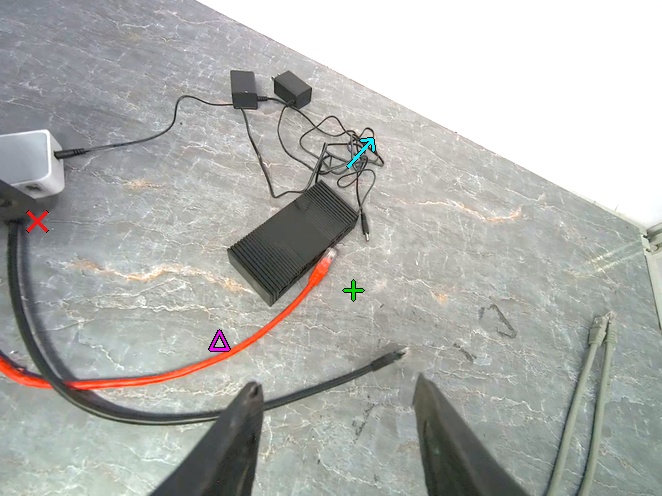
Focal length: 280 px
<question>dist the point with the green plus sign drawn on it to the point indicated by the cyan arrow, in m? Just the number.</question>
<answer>0.228</answer>
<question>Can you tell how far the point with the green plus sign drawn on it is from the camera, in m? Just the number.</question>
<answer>0.320</answer>
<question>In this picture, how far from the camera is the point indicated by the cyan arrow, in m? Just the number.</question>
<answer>0.421</answer>
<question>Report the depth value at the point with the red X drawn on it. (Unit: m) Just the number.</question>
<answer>0.292</answer>
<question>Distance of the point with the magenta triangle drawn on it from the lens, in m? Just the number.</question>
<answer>0.274</answer>
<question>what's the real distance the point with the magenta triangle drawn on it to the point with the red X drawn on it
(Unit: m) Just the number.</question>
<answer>0.221</answer>
